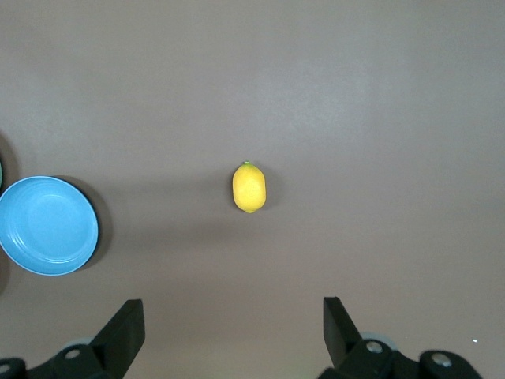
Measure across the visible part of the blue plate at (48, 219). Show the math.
Real size ~ 19.7 cm
Opposite edges: (49, 177), (49, 275)
Size in the image = 275 - 177 = 98 px
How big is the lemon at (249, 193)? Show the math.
Real size ~ 8.9 cm
Opposite edges: (249, 163), (249, 212)
Size in the image = 212 - 163 = 49 px
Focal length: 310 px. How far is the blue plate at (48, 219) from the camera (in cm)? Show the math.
Depth = focal length * real size / size in the image = 310 * 19.7 / 98 = 62.3 cm
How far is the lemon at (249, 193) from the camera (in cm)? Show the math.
Depth = focal length * real size / size in the image = 310 * 8.9 / 49 = 56.3 cm
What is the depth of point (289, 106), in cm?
56.2
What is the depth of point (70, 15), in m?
0.543
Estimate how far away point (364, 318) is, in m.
0.632
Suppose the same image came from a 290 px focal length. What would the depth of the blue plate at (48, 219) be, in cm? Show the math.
Depth = focal length * real size / size in the image = 290 * 19.7 / 98 = 58.3 cm
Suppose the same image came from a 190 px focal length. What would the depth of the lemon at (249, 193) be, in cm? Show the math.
Depth = focal length * real size / size in the image = 190 * 8.9 / 49 = 34.5 cm
